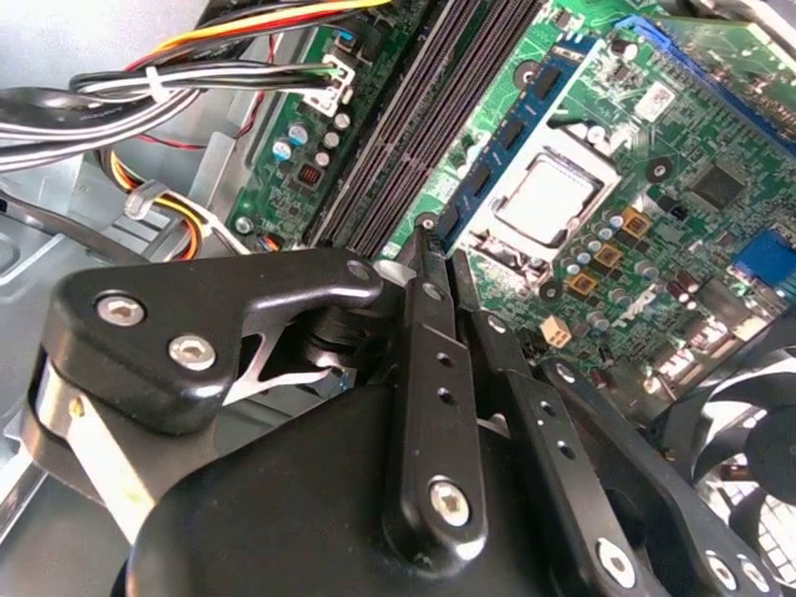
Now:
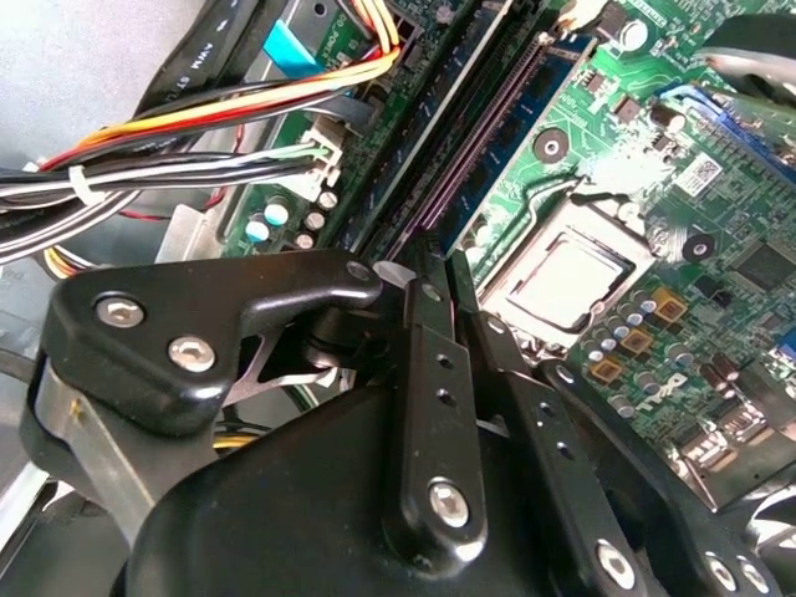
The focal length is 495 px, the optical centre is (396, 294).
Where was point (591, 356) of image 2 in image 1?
[569, 269]
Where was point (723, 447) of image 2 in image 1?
[689, 360]
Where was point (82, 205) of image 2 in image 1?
[154, 102]
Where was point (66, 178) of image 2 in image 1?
[144, 75]
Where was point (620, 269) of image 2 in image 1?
[590, 187]
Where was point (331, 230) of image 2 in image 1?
[344, 153]
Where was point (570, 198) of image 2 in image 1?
[546, 122]
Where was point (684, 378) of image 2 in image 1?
[653, 296]
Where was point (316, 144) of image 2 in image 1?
[334, 66]
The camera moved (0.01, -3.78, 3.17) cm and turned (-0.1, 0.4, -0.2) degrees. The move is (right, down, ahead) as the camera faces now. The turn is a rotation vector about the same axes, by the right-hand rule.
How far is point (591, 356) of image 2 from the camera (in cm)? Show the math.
Same point in image 1: (569, 269)
Lens distortion: small
With the camera's turn undone = (569, 269) rotated by (0.1, -0.4, 0.2) degrees = (565, 269)
Parallax in y = 269 - 356 = -87 px
Pixels from centre = 269 - 294 = -25 px
Depth = (focal length × move down - pixels from centre × move ahead) / parallax = (495 × (-3.78) - (-25) × 3.17) / (-87) = (-1871.1 - (-79.25)) / (-87) = -1791.85 / (-87) = 20.6 cm
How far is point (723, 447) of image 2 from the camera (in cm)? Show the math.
Same point in image 1: (689, 360)
Lens distortion: small
With the camera's turn undone = (689, 360) rotated by (0.1, -0.4, 0.2) degrees = (684, 360)
Parallax in y = 360 - 447 = -87 px
Pixels from centre = 360 - 294 = 66 px
Depth = (focal length × move down - pixels from centre × move ahead) / parallax = (495 × (-3.78) - 66 × 3.17) / (-87) = (-1871.1 - 209.22) / (-87) = -2080.32 / (-87) = 23.9 cm
